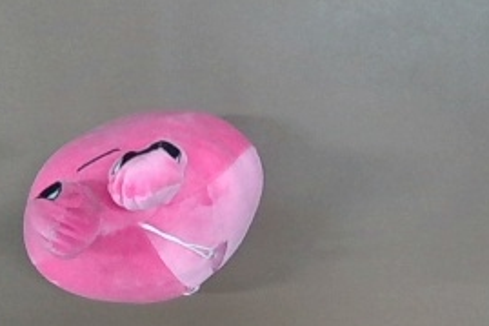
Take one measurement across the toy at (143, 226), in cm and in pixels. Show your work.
True span ≈ 13.9 cm
Edge pixels: (143, 113), (143, 301)
Span in pixels = 301 − 113 = 188 px
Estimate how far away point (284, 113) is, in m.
0.612
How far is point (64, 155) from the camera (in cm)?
51.7
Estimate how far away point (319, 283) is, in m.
0.638
